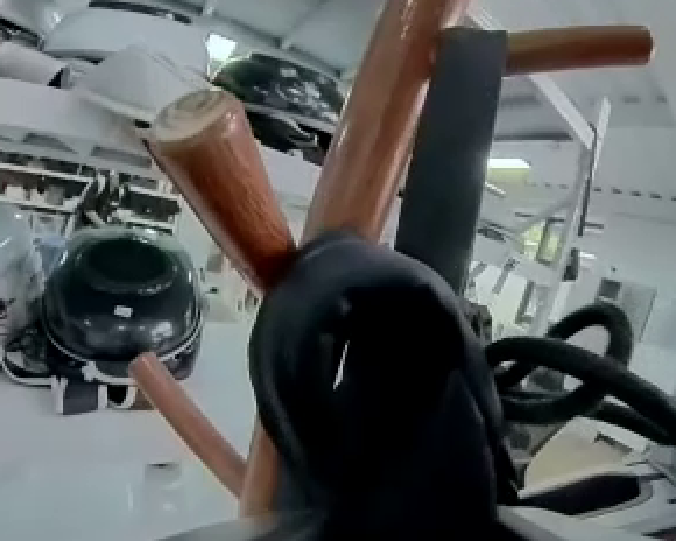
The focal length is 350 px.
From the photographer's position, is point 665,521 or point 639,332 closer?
point 665,521

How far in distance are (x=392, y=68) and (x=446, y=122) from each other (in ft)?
0.117

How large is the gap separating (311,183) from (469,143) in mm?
440

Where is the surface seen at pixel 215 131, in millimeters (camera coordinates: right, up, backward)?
(-23, 26, -66)

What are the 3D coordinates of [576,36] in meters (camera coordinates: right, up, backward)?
(0.089, 0.101, -0.113)

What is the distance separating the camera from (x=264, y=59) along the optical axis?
2.117 ft

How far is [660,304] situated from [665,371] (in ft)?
2.364

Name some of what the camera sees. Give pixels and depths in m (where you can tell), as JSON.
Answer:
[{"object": "wooden peg", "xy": [579, 47], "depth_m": 0.114}, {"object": "flat black strap", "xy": [465, 145], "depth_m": 0.113}, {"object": "soft black backpack", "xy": [374, 448]}]

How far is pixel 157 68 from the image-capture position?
37.0 centimetres

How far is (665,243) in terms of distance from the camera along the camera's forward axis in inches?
108.34

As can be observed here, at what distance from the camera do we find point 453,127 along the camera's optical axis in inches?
4.61

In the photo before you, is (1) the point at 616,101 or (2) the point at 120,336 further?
(1) the point at 616,101

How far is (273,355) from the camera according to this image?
88mm

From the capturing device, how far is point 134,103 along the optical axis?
0.362m

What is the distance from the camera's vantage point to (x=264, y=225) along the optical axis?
0.343 feet

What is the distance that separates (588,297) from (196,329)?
3.920 metres

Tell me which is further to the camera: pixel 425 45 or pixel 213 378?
pixel 213 378

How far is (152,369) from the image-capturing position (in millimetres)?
190
